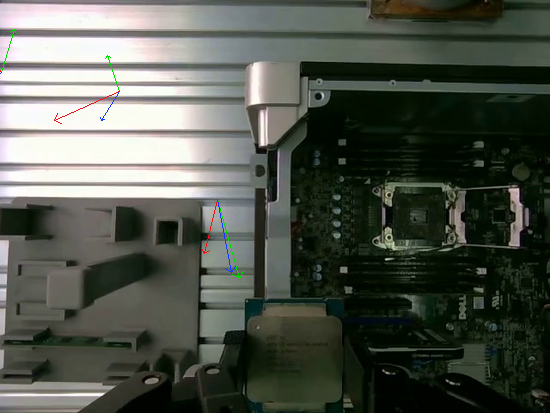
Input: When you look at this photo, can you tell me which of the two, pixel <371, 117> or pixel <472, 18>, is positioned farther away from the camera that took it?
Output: Pixel <472, 18>, it's more distant.
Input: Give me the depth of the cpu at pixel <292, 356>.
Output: About 14.9 centimeters.
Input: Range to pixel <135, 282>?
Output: That's 38.5 centimeters.
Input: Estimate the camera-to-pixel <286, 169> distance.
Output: The depth is 24.1 centimeters.
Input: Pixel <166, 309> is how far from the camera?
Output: Roughly 38.5 centimeters from the viewpoint.
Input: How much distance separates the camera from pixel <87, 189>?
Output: Pixel <87, 189> sits about 39.5 centimeters away.
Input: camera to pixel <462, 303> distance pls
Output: 37.4 centimeters, roughly.
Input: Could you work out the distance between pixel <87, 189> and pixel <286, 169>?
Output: Just about 27.2 centimeters.
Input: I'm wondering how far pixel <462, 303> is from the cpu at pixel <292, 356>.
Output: About 30.3 centimeters, straight-line.
